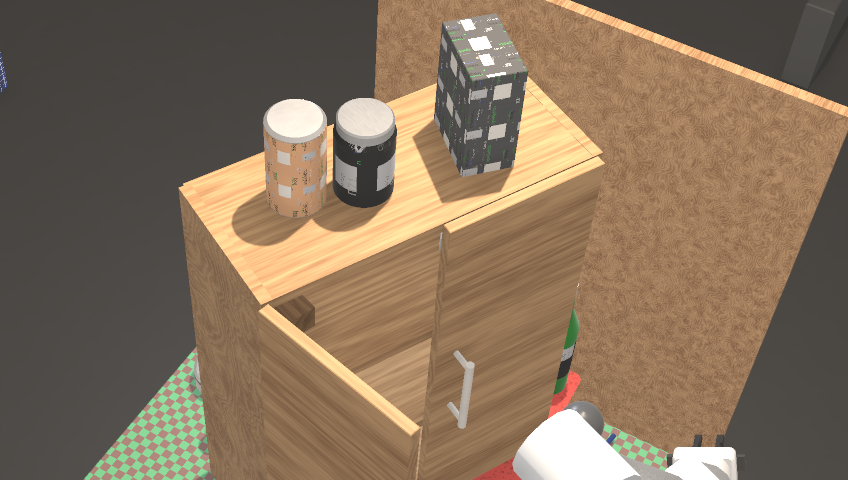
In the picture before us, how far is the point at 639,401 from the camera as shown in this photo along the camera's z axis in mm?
2559

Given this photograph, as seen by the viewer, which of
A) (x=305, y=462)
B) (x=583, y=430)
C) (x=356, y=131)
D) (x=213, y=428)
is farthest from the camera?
(x=213, y=428)

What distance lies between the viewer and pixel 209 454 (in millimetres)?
1906

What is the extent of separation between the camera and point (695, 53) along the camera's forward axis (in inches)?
77.61

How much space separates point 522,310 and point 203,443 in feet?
1.85

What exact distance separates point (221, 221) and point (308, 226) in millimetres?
94

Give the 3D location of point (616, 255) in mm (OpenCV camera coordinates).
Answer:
(329, 26, 2324)

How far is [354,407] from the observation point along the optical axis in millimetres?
1360

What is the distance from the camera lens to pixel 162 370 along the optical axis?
2.91 meters

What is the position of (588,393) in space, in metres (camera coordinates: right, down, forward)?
(0.317, 0.296, 2.622)

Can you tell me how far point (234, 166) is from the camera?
152.8cm

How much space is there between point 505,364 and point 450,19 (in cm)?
64.3

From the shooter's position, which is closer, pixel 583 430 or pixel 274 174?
pixel 274 174

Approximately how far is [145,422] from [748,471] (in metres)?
1.39

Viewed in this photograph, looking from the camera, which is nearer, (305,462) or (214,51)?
(305,462)

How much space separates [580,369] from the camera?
2585mm

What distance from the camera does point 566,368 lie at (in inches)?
79.75
